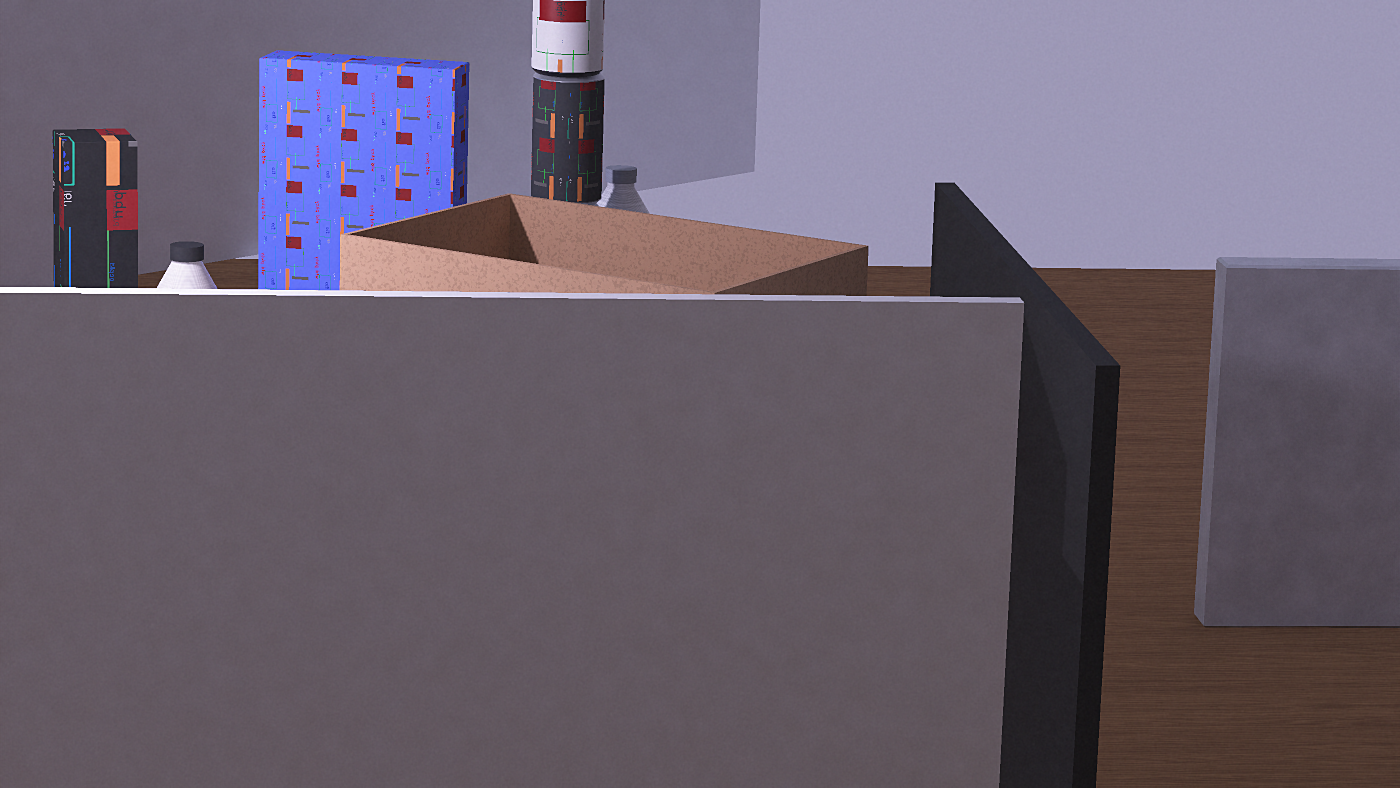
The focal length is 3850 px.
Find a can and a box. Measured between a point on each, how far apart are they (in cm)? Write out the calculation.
Can: at (567, 138), depth ≈ 355.2 cm
Box: at (95, 208), depth ≈ 350.5 cm
Difference across the image ≈ 43.3 cm
Depth difference = 355.2 - 350.5 = 4.7 cm
Total distance = √(difference across the image² + depth difference²) = √(43.3² + 4.7²) = 43.6 cm
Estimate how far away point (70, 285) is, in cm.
351.4
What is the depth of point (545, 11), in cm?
352.7
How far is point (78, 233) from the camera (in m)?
3.50
